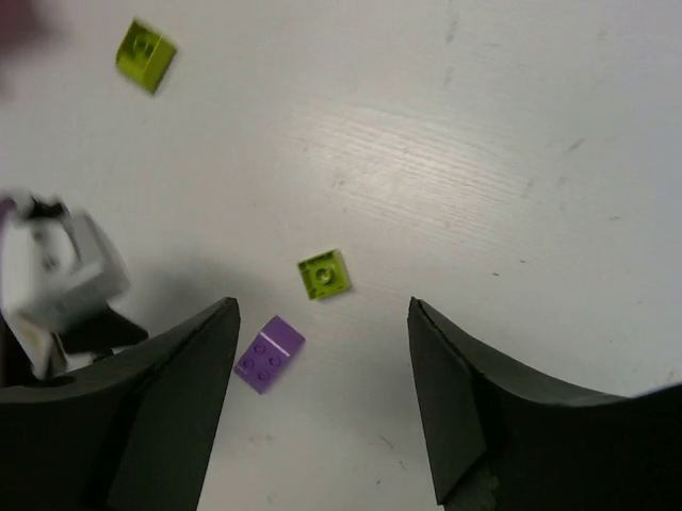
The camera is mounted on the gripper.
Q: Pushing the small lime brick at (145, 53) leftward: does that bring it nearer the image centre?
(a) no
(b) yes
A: a
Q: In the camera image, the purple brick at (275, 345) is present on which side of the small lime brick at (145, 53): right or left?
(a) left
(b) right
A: b
